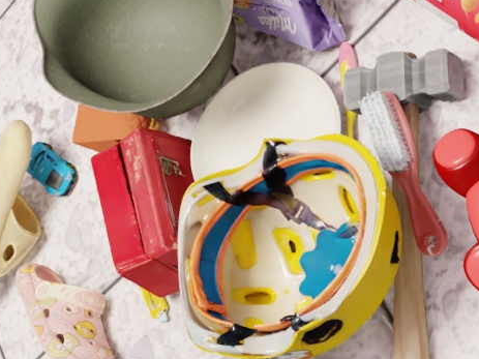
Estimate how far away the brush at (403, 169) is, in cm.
90.1
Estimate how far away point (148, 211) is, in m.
1.013
